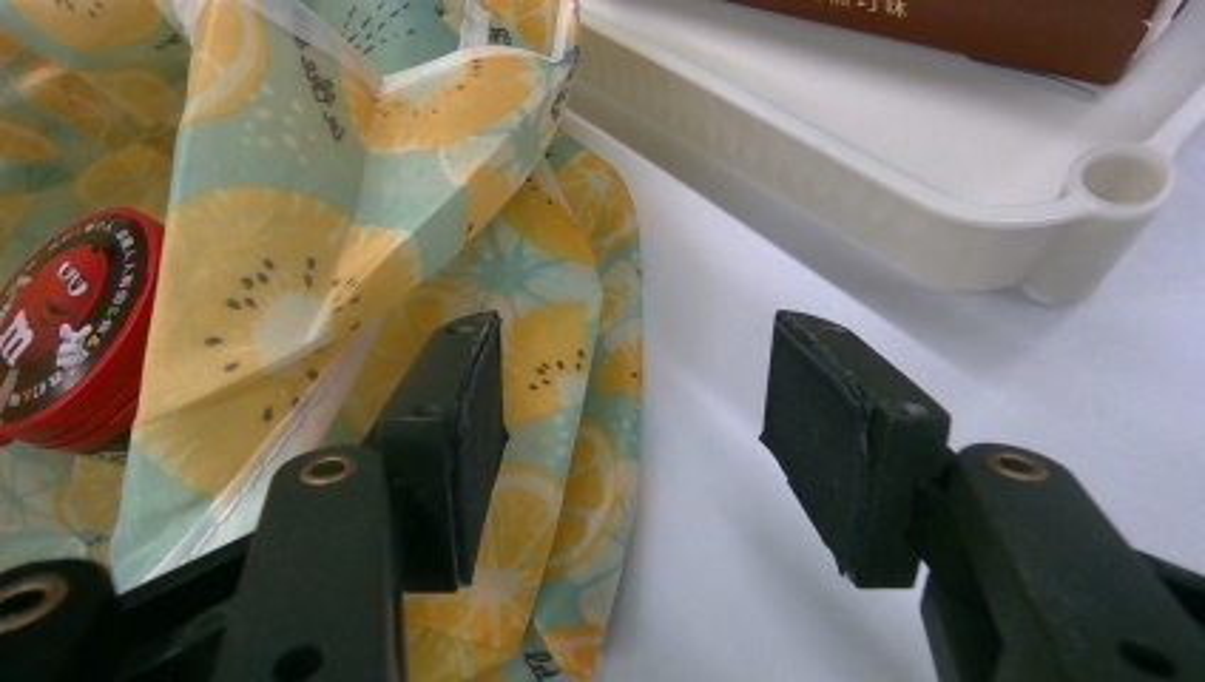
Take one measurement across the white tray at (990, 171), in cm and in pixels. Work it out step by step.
Real size ~ 13.5 cm
Opposite edges: (637, 150), (1174, 153)
Size in the image = sqrt((1174 - 637)**2 + (153 - 150)**2) = 537 px
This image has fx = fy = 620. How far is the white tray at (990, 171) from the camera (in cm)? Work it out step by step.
Depth = focal length * real size / size in the image = 620 * 13.5 / 537 = 15.6 cm
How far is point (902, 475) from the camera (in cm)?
7.2
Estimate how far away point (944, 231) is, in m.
0.129
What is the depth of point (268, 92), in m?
0.094
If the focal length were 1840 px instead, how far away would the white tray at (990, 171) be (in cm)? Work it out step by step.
Depth = focal length * real size / size in the image = 1840 * 13.5 / 537 = 46.3 cm
